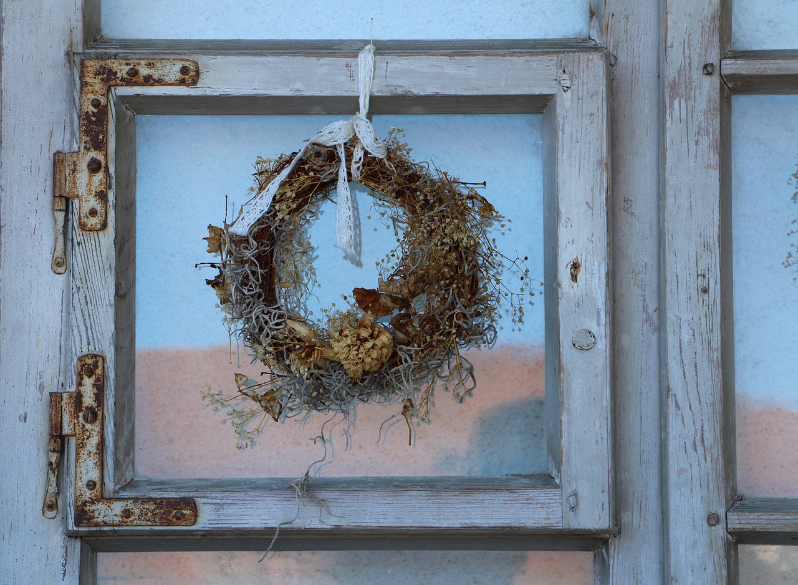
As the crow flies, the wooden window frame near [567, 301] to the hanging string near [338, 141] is 21 centimeters.
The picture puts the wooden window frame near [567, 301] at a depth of 68 centimeters.
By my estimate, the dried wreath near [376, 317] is 69 centimeters from the camera.
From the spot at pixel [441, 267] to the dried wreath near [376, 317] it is 6 centimeters.
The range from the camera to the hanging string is 68 centimeters.
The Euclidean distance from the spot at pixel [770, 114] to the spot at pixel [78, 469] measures 59 centimeters.
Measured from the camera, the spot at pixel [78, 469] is 68 centimeters away.
